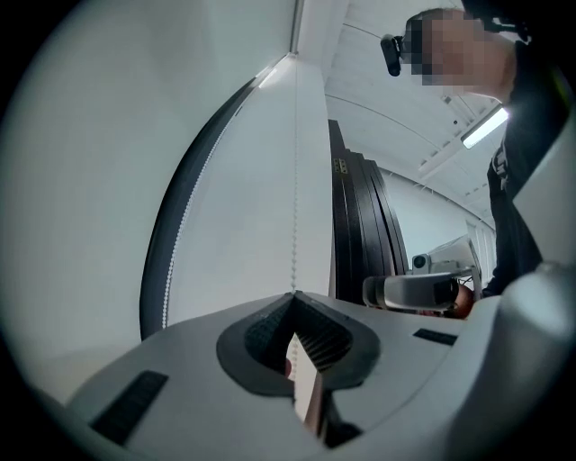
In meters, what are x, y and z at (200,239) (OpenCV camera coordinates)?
(-0.141, 0.015, 0.192)

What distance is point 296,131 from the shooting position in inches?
10.79

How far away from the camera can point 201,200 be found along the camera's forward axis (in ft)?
0.684

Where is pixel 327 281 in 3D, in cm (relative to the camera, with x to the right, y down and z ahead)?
(5.6, 7.7, 19.2)

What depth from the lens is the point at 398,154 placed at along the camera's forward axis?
135.6 centimetres

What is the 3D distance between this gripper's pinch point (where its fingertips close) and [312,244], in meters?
0.104

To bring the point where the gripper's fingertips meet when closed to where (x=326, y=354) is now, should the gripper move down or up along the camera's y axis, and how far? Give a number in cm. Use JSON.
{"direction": "down", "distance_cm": 3.0}

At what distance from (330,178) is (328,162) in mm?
41

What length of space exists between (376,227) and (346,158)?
0.246 meters

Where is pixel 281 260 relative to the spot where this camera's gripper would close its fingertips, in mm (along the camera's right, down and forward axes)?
(-20, -8, 85)

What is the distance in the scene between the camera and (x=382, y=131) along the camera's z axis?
3.819 feet

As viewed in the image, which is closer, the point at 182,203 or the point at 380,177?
the point at 182,203

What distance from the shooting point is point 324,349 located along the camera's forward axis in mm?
72

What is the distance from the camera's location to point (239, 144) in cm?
25.0

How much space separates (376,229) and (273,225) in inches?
14.97

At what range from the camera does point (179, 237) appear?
0.607 feet

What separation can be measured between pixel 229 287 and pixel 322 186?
0.225m

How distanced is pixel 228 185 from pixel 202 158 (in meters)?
0.080

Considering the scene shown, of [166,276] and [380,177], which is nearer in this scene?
[166,276]

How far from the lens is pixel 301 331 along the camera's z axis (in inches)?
3.61

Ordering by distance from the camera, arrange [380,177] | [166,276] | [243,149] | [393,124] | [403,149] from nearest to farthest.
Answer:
[166,276], [243,149], [380,177], [393,124], [403,149]

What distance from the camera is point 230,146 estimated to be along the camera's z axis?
0.247 metres

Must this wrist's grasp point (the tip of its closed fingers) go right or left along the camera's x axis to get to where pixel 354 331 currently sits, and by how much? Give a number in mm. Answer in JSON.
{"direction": "right", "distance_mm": 25}

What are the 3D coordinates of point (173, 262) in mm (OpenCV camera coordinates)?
(-184, 52, 173)

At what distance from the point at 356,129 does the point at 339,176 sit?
149.2cm

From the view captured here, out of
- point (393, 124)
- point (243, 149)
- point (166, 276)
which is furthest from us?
point (393, 124)

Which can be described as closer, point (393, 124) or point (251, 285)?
point (251, 285)
